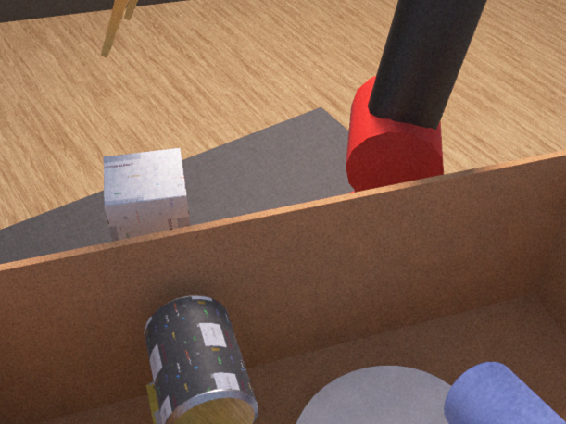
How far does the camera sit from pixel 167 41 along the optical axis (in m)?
2.772

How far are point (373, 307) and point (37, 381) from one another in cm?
33.7

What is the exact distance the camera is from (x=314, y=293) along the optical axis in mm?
711

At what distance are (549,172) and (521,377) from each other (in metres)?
0.224

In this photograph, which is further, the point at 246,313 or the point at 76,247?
the point at 76,247

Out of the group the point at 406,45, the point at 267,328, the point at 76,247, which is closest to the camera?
the point at 406,45

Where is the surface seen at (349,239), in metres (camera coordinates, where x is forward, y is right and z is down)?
(0.672, 0.063, 0.026)

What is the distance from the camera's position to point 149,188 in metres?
0.654

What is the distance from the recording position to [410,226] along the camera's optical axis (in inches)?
26.98

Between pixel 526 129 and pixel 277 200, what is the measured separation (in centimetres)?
166.1

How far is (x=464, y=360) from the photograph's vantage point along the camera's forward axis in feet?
2.518

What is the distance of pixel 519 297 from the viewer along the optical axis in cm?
83.0

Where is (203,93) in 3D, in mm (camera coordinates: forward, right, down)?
(2520, -277, -415)

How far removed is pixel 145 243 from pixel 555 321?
0.480 m

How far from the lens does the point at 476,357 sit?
770mm

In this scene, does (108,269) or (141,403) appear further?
(141,403)

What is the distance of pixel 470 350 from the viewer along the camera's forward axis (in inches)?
30.60
